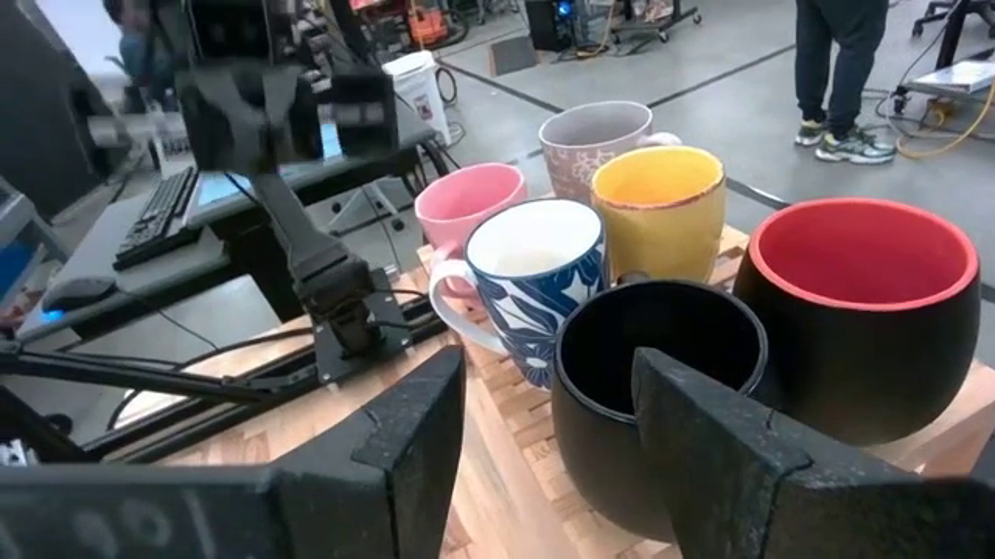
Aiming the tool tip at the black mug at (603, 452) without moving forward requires 31 mm to the right and 81 mm down.
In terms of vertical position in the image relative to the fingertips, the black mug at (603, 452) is further down.
